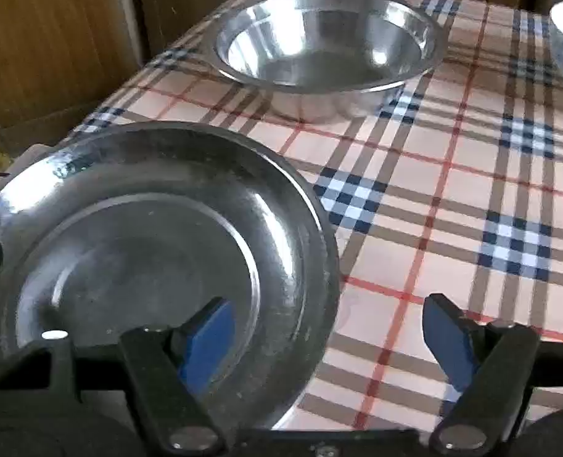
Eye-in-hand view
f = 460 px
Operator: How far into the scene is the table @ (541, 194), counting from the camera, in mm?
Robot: Approx. 245 millimeters.
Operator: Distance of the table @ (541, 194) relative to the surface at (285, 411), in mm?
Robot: Approx. 197 millimeters.
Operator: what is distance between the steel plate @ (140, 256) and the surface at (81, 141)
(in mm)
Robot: Approx. 85 millimeters.
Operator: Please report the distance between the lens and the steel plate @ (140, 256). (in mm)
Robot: Approx. 241 millimeters.
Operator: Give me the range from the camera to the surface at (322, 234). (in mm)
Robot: Approx. 212 millimeters.
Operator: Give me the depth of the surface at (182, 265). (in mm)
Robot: Approx. 236 millimeters.
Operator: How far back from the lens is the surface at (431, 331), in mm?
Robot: Approx. 119 millimeters.
